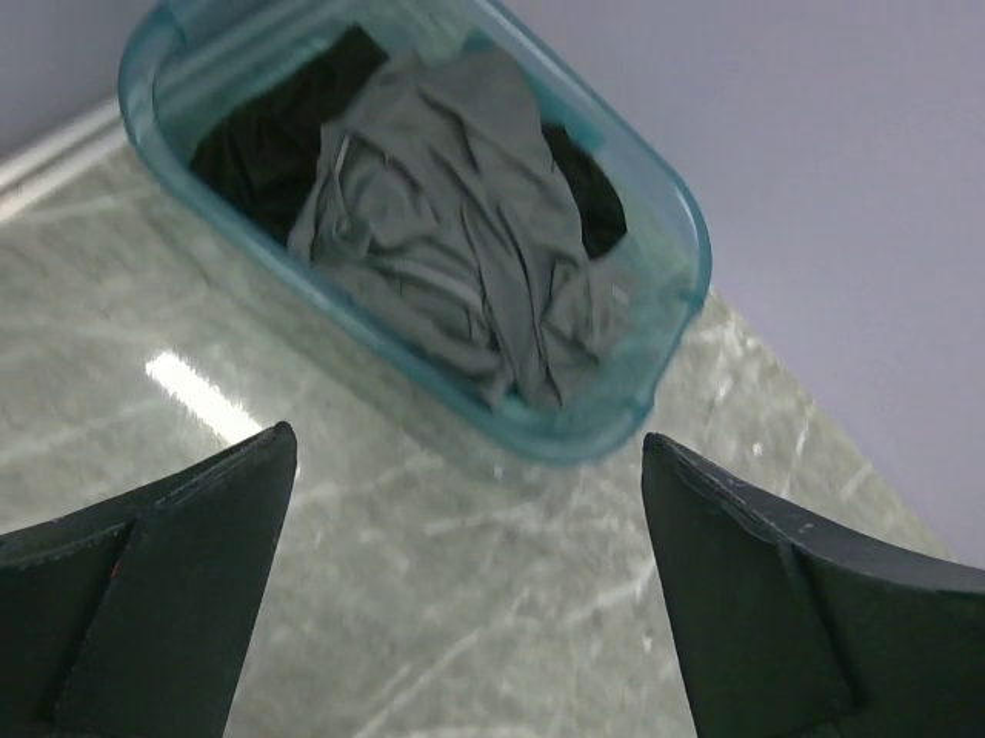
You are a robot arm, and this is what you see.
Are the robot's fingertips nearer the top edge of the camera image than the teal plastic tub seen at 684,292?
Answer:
no
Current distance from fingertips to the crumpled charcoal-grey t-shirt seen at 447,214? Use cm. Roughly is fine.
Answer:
approx. 27 centimetres
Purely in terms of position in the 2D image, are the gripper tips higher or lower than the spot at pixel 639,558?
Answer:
higher
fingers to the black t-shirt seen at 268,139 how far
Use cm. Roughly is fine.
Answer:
approx. 33 centimetres
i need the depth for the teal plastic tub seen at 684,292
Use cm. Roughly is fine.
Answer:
approx. 44 centimetres
